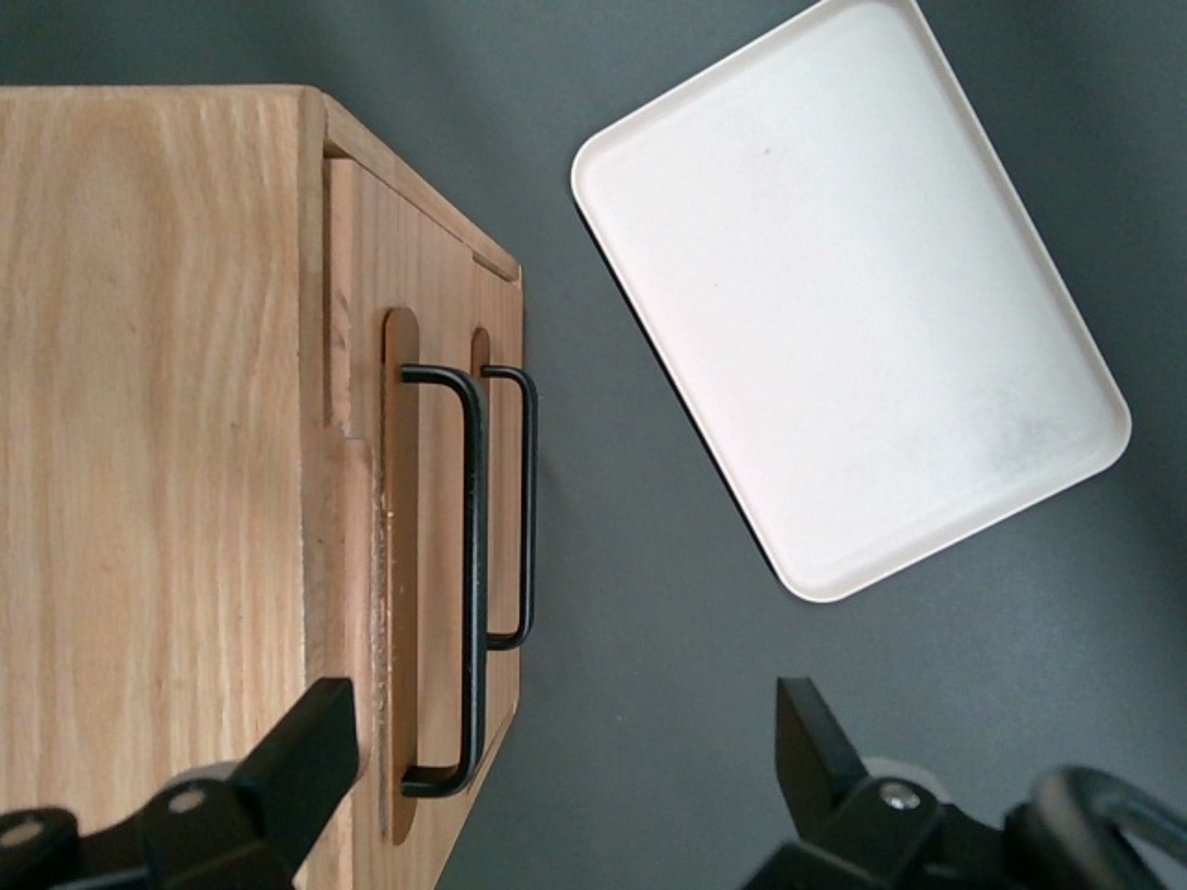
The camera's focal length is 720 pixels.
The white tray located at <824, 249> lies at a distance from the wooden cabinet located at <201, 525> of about 439 millimeters.
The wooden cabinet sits 218 millimeters from the camera.
